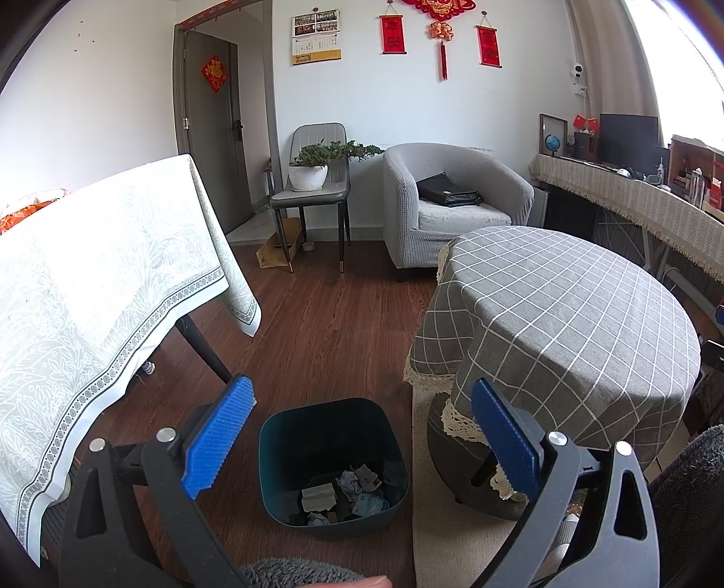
(1) Range to the grey armchair seen at (469, 216)?
Solution: 115.5 cm
(2) Is the distance from the camera to the point at (239, 418) smaller than the distance from the camera to the potted plant seen at (312, 172)?
Solution: Yes
(3) Which has the larger distance to the camera, the dark teal trash bin seen at (333, 434) or the point at (562, 302)?
Solution: The dark teal trash bin seen at (333, 434)
(4) Distance of the point at (383, 314) from the lens?
Solution: 117.3 cm
(5) For my depth test, please say which of the point at (350, 347) and the point at (231, 245) is the farther object.
Solution: The point at (231, 245)
(6) From this vantage point, how far off is the point at (321, 311)?
Solution: 121.4 cm
(7) Give me the direct distance from the grey armchair seen at (469, 216) to the point at (383, 314).
Solution: 59.0 cm
